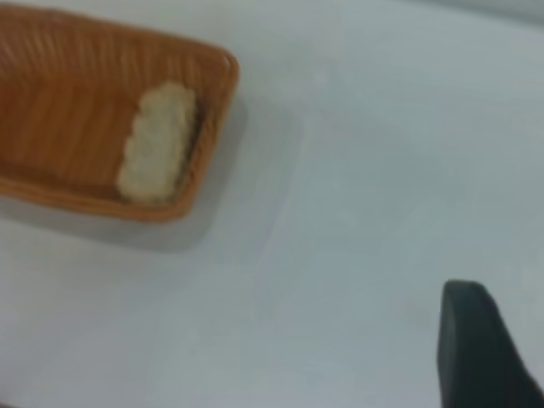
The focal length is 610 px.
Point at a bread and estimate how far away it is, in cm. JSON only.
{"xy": [158, 141], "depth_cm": 61.4}
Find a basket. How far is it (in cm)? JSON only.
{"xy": [52, 98], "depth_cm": 69.0}
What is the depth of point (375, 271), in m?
0.620
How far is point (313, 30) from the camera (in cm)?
76.3
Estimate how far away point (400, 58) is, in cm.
74.7
